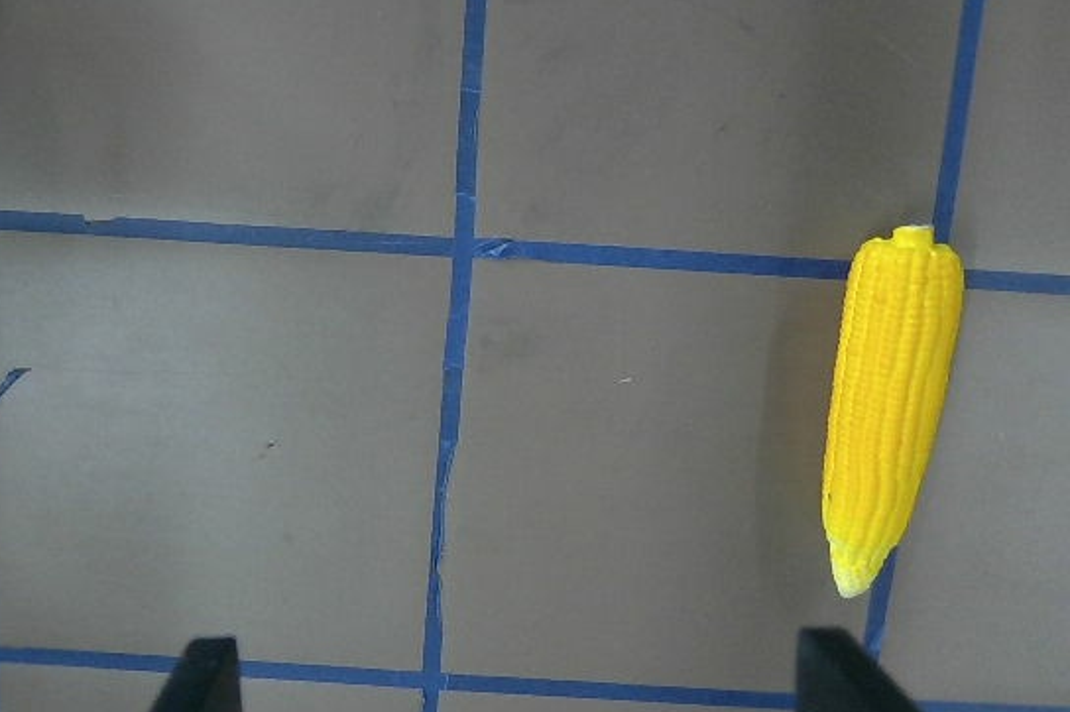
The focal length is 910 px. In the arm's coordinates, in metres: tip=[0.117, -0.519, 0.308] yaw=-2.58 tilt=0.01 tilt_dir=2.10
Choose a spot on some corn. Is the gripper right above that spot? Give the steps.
Corn: at (905, 282)
Where the gripper would land: (473, 367)
Offset right in the image ≈ 0.196 m
Offset up in the image ≈ 0.043 m
Image right, in the arm's axes = (cos(yaw), sin(yaw)) = (cos(-2.58), sin(-2.58)) = (-0.846, -0.533)
Image up, in the arm's axes = (-sin(yaw), cos(yaw)) = (0.533, -0.846)
Move = offset right × image right + offset up × image up = 0.196 × (-0.846, -0.533) + 0.043 × (0.533, -0.846) = (-0.143, -0.141) m
Target = tip + move = (0.117, -0.519) + (-0.143, -0.141) = (-0.026, -0.660) m
Distance to move = √((-0.143)² + (-0.141)²) = 0.201 m
Lined up (within 0.02 m)? 0.201 ≥ 0.02, so no
